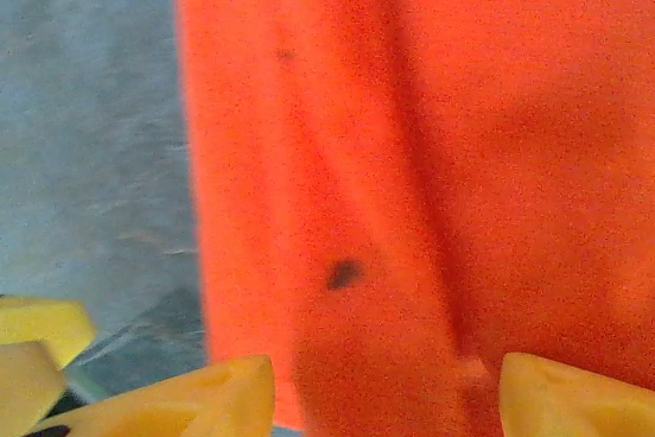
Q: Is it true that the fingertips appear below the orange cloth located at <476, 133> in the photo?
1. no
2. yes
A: 2
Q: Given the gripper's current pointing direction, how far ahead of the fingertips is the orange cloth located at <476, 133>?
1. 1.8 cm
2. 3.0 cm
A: 1
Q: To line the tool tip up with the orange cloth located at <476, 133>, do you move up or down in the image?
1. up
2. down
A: 1
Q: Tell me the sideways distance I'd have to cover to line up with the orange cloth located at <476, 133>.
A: Right by 1.7 cm.
